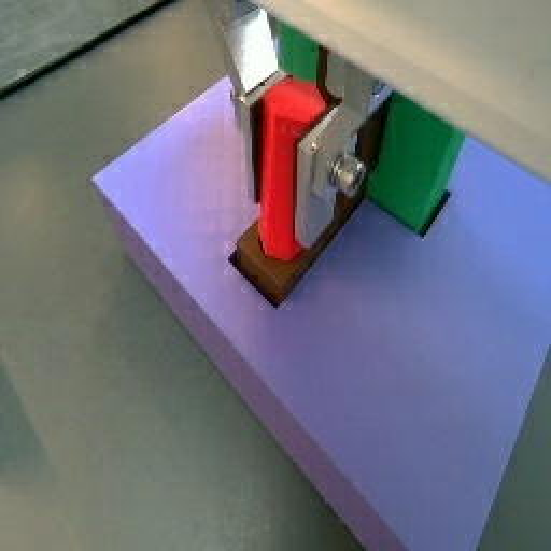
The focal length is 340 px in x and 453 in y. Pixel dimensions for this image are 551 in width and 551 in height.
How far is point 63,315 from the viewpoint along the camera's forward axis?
22.2 centimetres

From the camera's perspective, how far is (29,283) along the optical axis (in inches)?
9.25

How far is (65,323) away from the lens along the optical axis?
219 millimetres

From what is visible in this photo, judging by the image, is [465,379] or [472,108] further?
[465,379]

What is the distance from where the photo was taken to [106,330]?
216mm

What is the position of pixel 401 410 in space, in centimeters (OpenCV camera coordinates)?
(5.3, 4.0, 13.3)

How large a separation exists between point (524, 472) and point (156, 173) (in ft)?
0.772

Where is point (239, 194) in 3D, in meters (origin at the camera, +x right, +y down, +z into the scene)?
(-0.017, -0.034, 0.191)

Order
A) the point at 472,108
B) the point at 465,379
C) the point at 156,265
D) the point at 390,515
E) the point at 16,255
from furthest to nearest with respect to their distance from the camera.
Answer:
the point at 16,255 → the point at 156,265 → the point at 465,379 → the point at 390,515 → the point at 472,108

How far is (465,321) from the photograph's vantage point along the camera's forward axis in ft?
0.492

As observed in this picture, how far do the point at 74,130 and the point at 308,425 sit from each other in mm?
307

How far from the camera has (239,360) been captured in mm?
155

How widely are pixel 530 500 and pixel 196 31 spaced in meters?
0.434

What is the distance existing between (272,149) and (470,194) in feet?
0.405

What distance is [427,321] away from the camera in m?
0.151

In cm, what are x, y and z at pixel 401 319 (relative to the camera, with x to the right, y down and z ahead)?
(6.0, 1.5, 15.1)

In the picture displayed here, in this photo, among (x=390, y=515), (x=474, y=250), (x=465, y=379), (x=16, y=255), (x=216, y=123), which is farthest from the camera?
(x=16, y=255)

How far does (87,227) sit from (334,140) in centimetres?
21.6

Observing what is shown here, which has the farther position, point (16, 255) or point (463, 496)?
point (16, 255)

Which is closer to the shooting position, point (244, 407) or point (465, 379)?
point (465, 379)

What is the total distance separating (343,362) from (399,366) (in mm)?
23

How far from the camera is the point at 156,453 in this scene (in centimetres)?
18.1

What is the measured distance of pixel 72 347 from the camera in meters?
0.211
